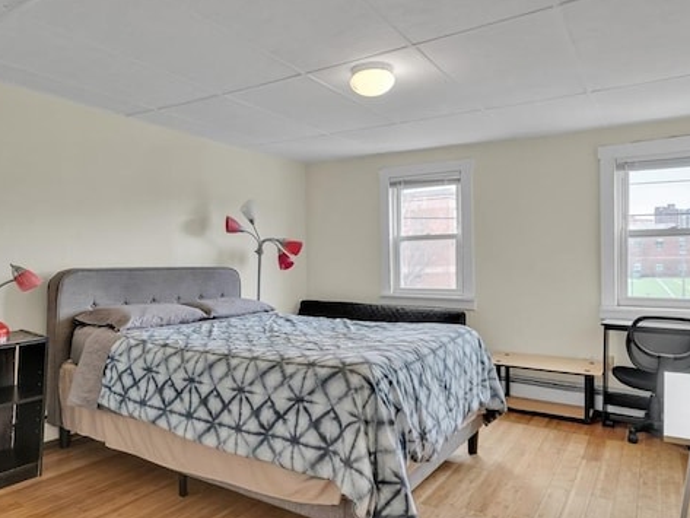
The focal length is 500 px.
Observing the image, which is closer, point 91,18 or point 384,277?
point 91,18

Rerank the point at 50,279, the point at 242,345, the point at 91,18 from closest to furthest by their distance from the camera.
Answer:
the point at 91,18, the point at 242,345, the point at 50,279

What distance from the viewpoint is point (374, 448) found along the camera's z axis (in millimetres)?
1941

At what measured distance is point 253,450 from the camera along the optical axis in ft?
7.04

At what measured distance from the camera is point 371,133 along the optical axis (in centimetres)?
440

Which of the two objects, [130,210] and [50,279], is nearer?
[50,279]

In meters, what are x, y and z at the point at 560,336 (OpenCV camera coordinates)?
(1.85, 0.67, 4.47)

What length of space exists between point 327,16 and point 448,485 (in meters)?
2.52

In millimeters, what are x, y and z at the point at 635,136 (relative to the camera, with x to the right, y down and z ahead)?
(2291, -967, 4216)

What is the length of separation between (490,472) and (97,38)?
10.5 feet

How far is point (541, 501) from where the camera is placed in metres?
2.67

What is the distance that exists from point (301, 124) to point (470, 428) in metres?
2.59

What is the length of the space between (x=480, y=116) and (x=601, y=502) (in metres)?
2.68

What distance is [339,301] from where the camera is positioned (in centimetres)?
551

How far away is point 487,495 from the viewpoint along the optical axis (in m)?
2.73

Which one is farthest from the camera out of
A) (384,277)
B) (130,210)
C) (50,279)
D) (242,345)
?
(384,277)

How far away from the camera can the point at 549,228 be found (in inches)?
179

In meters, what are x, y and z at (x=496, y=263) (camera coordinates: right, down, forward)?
(1.39, 0.05, 4.76)

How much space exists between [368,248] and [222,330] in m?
2.54

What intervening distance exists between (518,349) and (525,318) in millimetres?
287

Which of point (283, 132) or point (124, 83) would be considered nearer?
point (124, 83)

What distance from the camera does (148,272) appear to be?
373 cm

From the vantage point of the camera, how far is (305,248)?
5748mm
